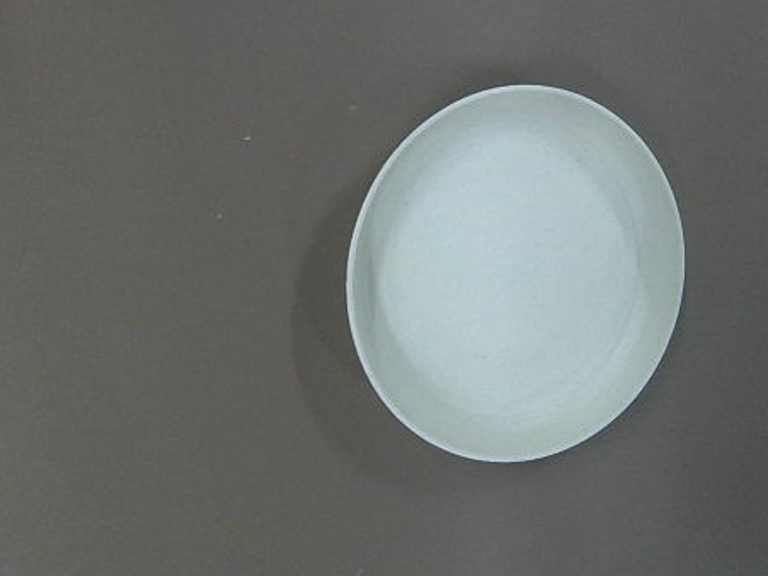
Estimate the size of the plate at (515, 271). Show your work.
Physical size ≈ 20.2 cm
Opposite edges: (515, 86), (515, 460)
Apparent size = 460 − 86 = 374 px
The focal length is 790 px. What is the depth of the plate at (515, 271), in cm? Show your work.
Depth = focal length × physical size ÷ apparent size = 790 × 20.2 ÷ 374 = 42.7 cm
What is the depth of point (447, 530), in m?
0.437
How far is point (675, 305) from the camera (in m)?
0.470
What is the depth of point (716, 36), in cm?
48.9
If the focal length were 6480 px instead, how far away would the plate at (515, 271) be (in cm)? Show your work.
Depth = focal length × physical size ÷ apparent size = 6480 × 20.2 ÷ 374 = 350.0 cm
